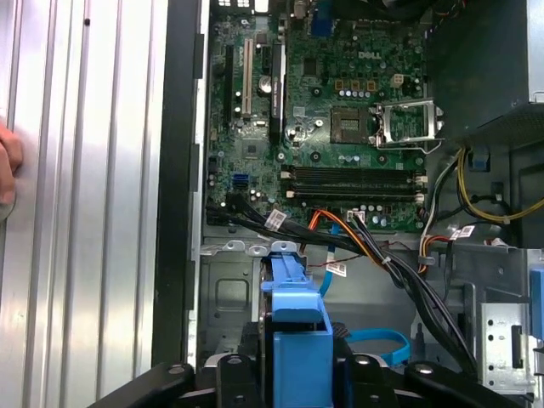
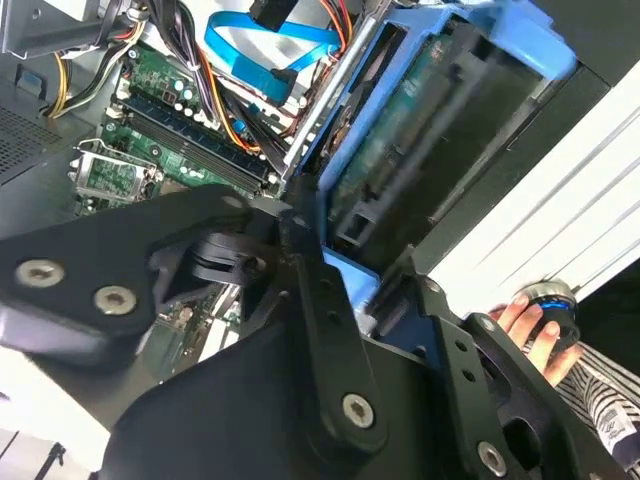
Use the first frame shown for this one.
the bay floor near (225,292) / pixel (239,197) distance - 4.8 inches
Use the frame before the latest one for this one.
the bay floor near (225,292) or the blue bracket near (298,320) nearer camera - the blue bracket
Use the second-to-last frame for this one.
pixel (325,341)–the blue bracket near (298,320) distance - 0.5 inches
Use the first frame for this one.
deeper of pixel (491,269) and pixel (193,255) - pixel (491,269)
